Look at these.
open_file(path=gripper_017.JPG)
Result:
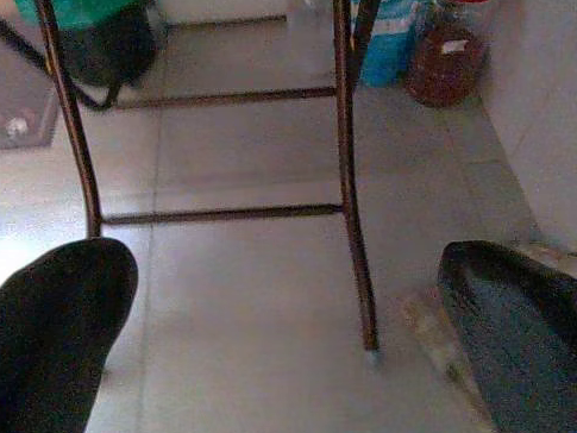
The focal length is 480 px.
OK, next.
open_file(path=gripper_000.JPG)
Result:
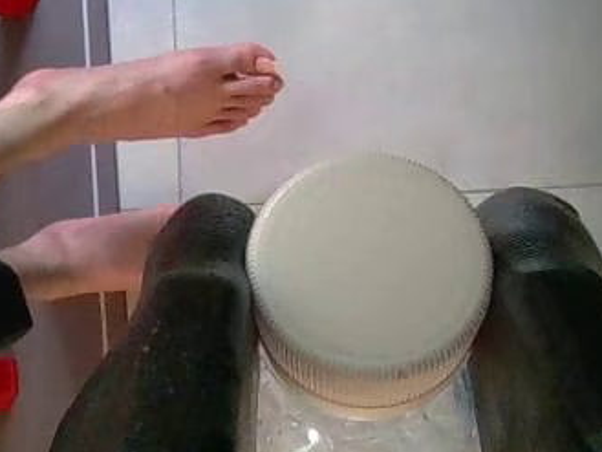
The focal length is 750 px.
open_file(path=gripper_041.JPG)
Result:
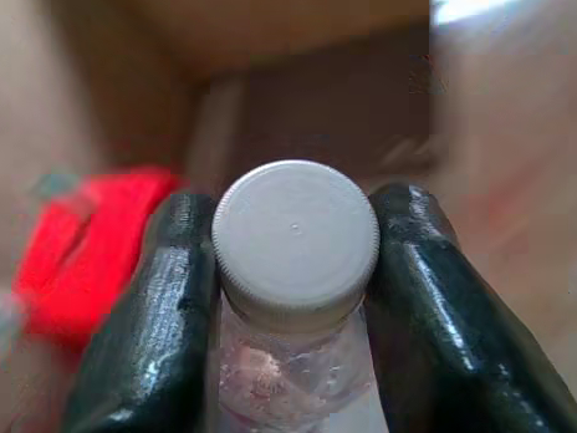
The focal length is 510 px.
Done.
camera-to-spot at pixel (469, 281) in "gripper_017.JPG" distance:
0.093 metres
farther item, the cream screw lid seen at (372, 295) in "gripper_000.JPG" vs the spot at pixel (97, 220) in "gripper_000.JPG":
the spot at pixel (97, 220) in "gripper_000.JPG"
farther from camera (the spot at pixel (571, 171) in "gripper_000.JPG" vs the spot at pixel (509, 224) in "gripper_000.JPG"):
the spot at pixel (571, 171) in "gripper_000.JPG"
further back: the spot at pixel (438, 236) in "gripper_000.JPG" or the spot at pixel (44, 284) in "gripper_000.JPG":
the spot at pixel (44, 284) in "gripper_000.JPG"
